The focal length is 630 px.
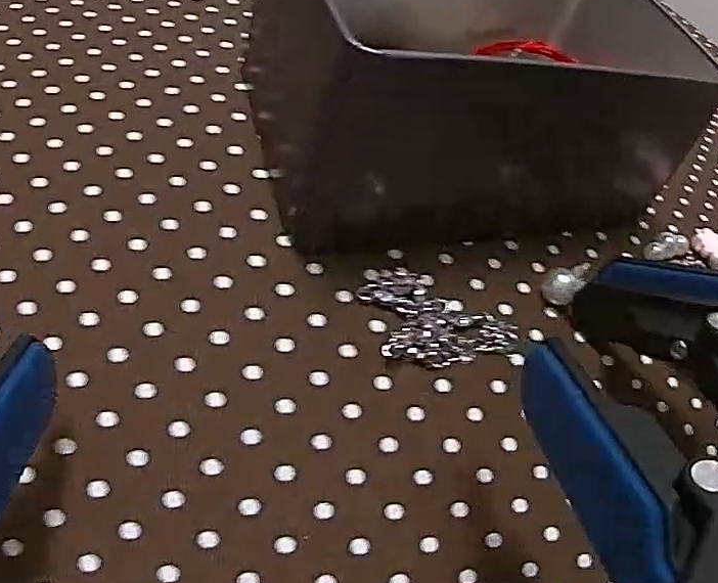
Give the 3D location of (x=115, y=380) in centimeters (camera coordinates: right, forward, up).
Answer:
(-5.6, 13.8, -2.2)

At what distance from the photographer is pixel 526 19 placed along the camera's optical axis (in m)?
0.242

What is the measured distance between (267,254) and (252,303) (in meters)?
0.017

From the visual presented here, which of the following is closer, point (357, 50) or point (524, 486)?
point (357, 50)

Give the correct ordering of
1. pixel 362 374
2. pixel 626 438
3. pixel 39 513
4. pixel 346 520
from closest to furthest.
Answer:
pixel 626 438 → pixel 39 513 → pixel 346 520 → pixel 362 374

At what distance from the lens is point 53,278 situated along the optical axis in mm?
148

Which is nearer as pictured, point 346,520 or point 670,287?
point 346,520

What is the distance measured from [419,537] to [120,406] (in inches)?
2.93

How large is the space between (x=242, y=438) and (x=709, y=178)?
0.246 metres

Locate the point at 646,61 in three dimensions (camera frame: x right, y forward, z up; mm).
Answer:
(113, 211, 82)

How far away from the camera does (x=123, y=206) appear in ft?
0.551

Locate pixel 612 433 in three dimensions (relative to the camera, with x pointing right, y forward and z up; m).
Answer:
(0.038, 0.089, -0.023)

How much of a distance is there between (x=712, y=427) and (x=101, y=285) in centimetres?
18.8

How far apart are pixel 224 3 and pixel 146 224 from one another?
0.428 feet

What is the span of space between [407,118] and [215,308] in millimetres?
68

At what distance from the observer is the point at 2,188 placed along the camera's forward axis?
0.517 ft

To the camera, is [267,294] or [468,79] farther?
[267,294]

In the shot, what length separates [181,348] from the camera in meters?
0.149

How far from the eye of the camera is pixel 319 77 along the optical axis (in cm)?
14.2

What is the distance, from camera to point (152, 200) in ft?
0.569

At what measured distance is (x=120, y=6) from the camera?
225 millimetres

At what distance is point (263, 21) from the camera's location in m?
0.184

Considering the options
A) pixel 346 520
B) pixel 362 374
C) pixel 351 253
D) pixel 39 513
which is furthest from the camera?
pixel 351 253
